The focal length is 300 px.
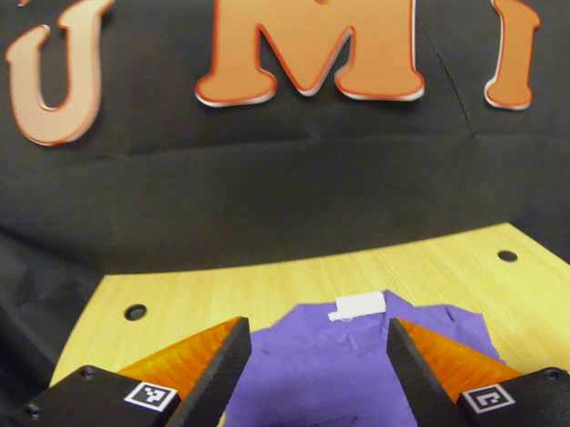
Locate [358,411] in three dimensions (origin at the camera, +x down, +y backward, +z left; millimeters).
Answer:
(304, -295, -88)

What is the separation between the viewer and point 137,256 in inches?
24.02

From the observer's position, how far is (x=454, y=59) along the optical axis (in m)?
0.387

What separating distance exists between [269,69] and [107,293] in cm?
67.7

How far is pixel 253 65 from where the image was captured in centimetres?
39.2

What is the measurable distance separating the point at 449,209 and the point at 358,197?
258mm

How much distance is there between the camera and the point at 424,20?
1.127 feet

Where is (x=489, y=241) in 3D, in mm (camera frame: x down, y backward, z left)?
(88, -628, -539)

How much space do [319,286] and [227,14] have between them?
1.950 ft

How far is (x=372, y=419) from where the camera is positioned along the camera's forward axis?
0.277 meters

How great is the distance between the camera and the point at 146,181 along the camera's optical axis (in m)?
0.501

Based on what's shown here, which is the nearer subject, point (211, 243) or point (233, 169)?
point (233, 169)

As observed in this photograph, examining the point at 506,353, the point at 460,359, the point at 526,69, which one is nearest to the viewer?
the point at 460,359

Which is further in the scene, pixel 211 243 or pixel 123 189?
pixel 211 243

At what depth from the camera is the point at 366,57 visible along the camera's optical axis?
1.272ft

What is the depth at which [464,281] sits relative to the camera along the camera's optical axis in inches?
20.48

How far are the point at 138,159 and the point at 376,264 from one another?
553mm

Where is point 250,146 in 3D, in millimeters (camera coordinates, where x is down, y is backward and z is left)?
(-129, -481, 60)

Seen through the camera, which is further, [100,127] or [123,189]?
[123,189]

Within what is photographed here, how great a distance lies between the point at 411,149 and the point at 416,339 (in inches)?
18.80

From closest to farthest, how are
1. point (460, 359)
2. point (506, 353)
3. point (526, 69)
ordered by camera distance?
point (460, 359), point (506, 353), point (526, 69)

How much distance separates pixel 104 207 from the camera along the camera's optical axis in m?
0.522

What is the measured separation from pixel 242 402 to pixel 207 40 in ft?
2.018
